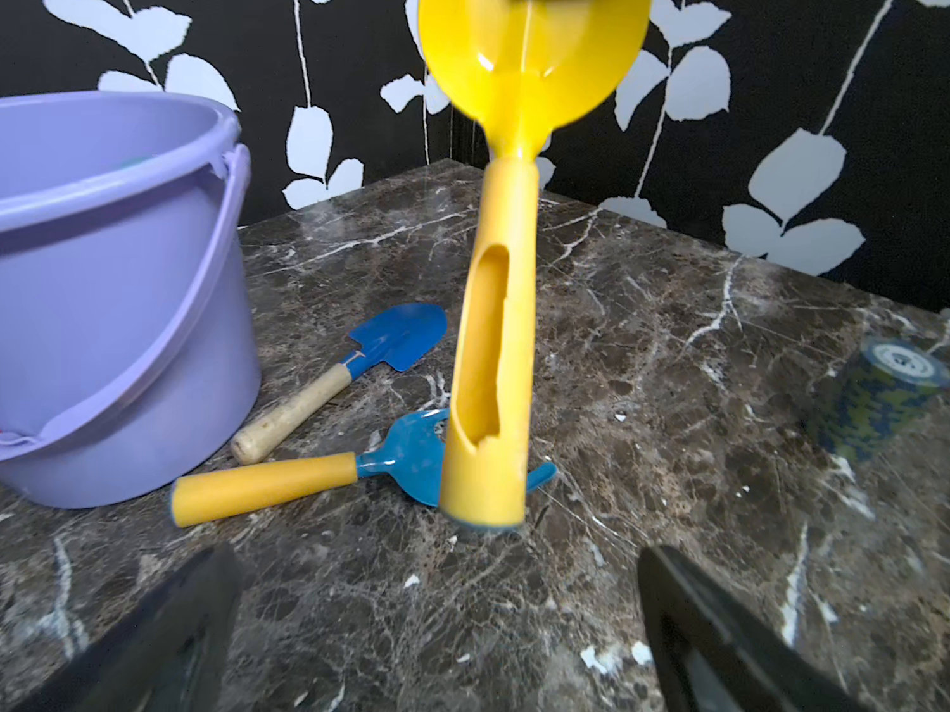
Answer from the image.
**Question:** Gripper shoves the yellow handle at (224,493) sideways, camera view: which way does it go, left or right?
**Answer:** left

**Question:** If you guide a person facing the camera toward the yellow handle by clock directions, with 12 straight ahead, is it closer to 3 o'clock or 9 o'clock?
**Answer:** 3 o'clock

